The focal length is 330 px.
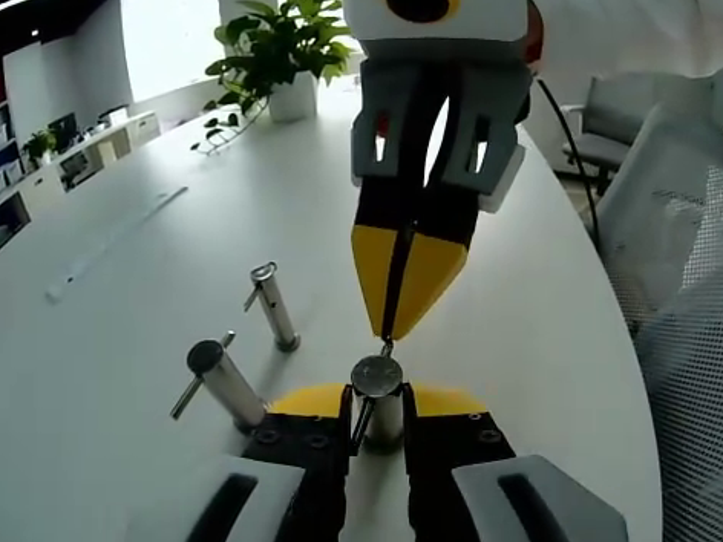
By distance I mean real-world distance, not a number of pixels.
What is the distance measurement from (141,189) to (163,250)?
304mm

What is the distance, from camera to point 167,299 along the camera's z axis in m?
0.262

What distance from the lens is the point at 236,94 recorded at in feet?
2.077

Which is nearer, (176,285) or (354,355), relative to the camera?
(354,355)

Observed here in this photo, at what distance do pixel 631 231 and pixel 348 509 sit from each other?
1.059 feet

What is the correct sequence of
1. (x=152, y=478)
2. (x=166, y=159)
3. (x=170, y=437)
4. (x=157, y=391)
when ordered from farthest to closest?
(x=166, y=159), (x=157, y=391), (x=170, y=437), (x=152, y=478)

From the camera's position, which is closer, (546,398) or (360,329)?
(546,398)

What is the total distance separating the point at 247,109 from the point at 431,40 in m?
0.674

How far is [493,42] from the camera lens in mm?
94

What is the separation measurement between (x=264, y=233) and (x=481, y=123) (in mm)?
265

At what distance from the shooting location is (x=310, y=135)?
0.631 metres

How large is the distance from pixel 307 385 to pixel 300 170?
0.360 m

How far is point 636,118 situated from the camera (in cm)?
124.0

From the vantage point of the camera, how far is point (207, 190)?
453mm

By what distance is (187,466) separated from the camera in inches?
5.71

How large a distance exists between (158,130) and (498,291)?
11.036 ft

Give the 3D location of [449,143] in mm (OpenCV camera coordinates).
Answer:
(37, -53, 125)

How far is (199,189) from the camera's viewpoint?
1.525 ft

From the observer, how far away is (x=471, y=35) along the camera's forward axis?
9.4 centimetres

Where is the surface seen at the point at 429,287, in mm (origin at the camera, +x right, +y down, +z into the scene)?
(27, 6, 126)

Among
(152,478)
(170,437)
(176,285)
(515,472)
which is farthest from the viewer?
(176,285)

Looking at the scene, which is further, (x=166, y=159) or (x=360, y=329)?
(x=166, y=159)

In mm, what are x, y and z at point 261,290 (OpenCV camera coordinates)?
(-56, 11, 176)
